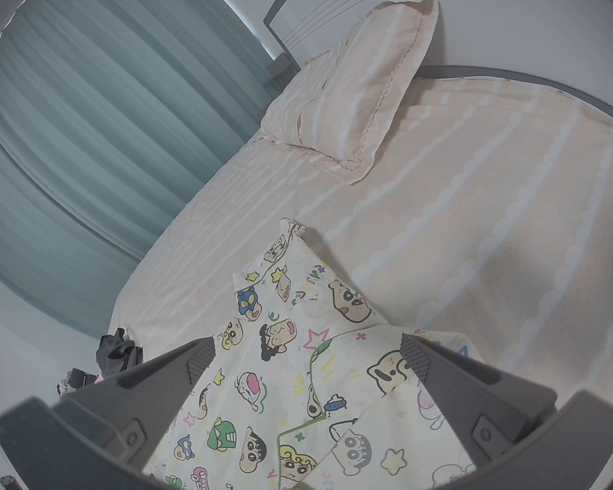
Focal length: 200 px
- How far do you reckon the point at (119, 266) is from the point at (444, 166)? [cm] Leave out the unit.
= 201.9
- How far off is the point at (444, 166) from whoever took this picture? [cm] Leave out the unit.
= 22.0
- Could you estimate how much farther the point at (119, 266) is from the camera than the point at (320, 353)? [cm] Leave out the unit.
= 108.7
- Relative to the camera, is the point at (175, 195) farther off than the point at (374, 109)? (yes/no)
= Yes.
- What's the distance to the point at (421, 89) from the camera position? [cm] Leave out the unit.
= 32.5
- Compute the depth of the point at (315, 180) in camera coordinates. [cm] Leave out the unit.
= 35.8
